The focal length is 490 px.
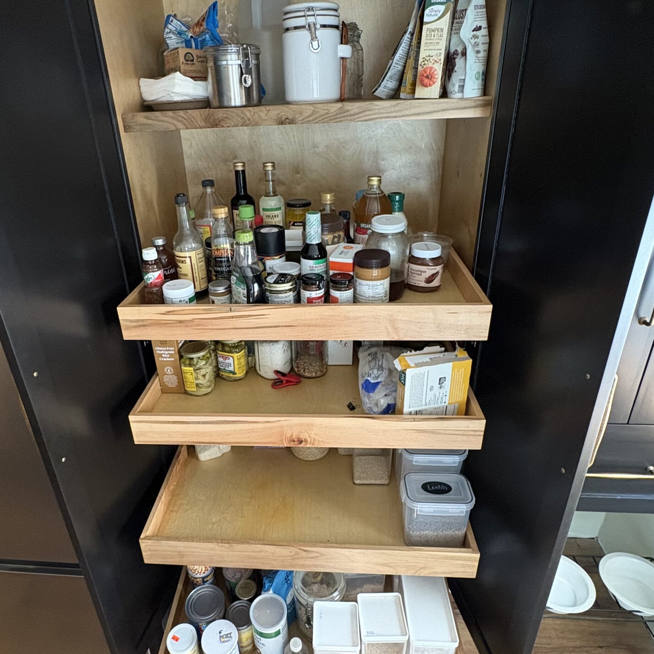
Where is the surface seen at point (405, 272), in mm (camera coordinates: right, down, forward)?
(160, -115, 1042)

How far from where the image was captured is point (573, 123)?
2.42 ft

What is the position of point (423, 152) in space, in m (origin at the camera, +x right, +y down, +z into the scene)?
(0.23, -0.42, 1.21)

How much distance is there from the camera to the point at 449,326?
918mm

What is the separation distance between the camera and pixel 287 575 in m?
1.44

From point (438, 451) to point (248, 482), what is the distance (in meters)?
0.50

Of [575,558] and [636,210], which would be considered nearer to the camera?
[636,210]

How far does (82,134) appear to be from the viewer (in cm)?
85

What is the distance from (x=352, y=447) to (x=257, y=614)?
618mm

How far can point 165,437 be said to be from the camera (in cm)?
101

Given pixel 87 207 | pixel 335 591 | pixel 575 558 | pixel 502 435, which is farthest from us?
pixel 575 558

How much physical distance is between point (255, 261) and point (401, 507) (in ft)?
2.35

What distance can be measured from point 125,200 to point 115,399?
1.39 ft

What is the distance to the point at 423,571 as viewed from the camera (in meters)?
1.12

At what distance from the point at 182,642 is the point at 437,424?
88 cm

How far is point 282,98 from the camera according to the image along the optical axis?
107 cm

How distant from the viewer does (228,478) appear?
1.31m

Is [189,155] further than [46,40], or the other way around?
[189,155]

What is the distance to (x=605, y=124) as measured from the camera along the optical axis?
2.21 ft

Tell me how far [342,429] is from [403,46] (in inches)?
30.4

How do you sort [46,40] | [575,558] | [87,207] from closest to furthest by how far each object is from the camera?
[46,40]
[87,207]
[575,558]

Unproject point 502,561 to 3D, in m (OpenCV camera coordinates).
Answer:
(0.37, 0.49, 1.07)

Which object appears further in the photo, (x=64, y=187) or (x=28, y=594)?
(x=28, y=594)
